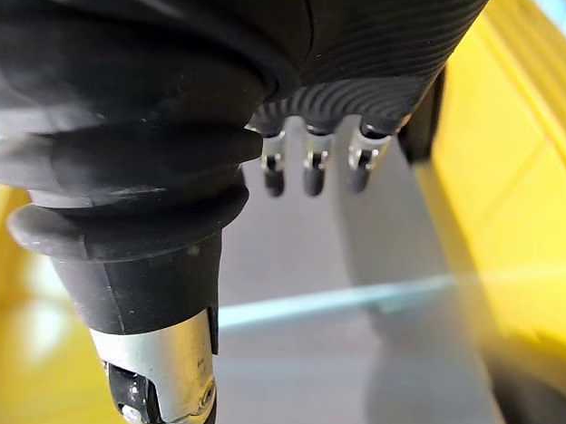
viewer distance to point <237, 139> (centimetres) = 6.3
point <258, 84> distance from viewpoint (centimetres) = 6.3
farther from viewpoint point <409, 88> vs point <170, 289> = point <409, 88>
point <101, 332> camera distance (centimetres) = 6.9
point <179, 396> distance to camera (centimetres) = 7.8
